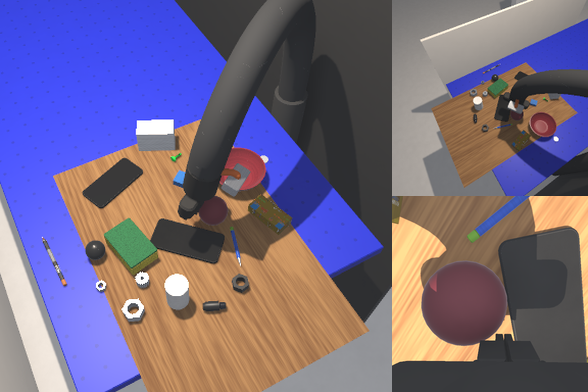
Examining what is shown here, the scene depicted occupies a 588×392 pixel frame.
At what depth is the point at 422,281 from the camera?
17.5 cm

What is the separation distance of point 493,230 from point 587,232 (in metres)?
0.09

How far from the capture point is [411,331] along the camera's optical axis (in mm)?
188

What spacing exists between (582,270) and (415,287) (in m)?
0.17

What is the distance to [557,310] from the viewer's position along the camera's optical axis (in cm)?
18.4

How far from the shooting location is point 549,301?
0.593 feet

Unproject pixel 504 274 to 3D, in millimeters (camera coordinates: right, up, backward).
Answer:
(13, 18, -171)

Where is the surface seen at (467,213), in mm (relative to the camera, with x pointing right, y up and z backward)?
(-20, 71, -162)

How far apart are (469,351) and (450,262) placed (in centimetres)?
9.6

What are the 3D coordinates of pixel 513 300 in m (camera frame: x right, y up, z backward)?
(0.022, -0.007, -0.178)

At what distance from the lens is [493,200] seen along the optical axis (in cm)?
16.1

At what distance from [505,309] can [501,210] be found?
0.09 m

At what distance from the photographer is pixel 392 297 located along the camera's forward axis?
0.582 feet

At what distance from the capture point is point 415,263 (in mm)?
171

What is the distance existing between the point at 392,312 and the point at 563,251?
0.567 feet

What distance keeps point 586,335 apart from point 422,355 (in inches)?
7.09

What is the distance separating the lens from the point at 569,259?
17.1 centimetres

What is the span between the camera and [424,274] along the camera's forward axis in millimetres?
174
